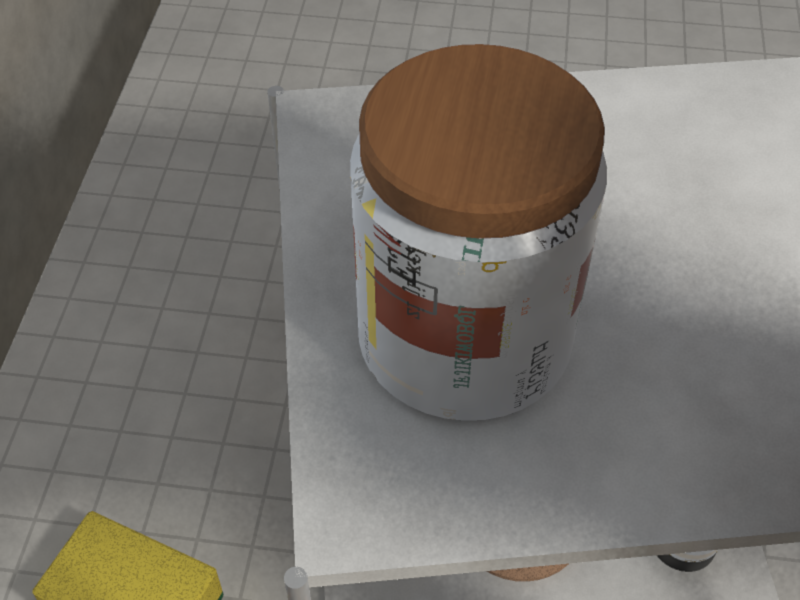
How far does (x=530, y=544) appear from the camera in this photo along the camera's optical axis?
384mm

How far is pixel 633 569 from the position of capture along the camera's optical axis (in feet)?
2.344

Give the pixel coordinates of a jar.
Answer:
(474,227)

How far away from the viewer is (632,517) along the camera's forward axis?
39.1cm

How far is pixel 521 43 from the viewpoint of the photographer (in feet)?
3.482

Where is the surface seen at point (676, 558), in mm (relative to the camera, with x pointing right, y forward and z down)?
(177, 704, 166)

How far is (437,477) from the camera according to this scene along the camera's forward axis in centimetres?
40.1

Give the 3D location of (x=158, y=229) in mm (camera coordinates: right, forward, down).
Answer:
(-201, 911, -59)

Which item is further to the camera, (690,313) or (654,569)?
(654,569)

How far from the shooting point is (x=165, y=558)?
68.8 centimetres

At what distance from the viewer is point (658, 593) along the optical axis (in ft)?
2.311

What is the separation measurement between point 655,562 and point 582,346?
1.093 ft

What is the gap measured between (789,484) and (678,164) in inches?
6.50

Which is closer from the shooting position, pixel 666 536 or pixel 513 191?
pixel 513 191

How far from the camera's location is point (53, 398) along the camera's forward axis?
0.808 meters

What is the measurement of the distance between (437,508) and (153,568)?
348 millimetres

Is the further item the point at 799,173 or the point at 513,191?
the point at 799,173

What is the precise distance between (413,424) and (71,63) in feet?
3.048
